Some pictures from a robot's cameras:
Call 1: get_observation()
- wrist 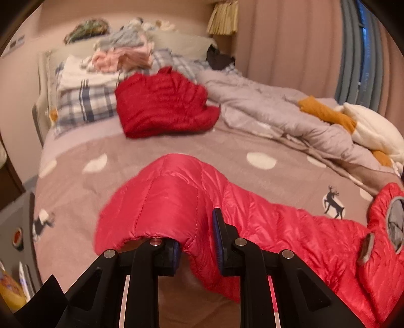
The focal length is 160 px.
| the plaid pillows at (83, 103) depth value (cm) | 39.1 |
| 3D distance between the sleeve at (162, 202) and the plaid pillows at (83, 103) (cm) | 55.3 |
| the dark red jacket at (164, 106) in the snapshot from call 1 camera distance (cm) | 35.5 |
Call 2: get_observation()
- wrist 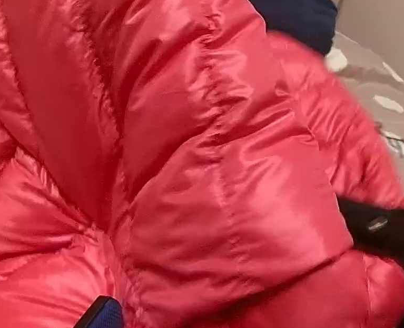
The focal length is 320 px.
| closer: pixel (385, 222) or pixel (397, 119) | pixel (385, 222) |
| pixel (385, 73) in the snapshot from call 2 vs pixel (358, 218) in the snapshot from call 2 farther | pixel (385, 73) in the snapshot from call 2 |
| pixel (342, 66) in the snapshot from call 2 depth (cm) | 57.7 |
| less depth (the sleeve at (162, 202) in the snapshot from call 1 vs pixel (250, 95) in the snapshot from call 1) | sleeve at (162, 202) in the snapshot from call 1 |
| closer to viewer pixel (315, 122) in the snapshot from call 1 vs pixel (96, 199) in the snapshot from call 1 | pixel (96, 199) in the snapshot from call 1 |
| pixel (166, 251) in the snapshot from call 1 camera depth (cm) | 7.4 |
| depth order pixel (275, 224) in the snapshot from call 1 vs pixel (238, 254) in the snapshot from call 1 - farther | pixel (275, 224) in the snapshot from call 1 |
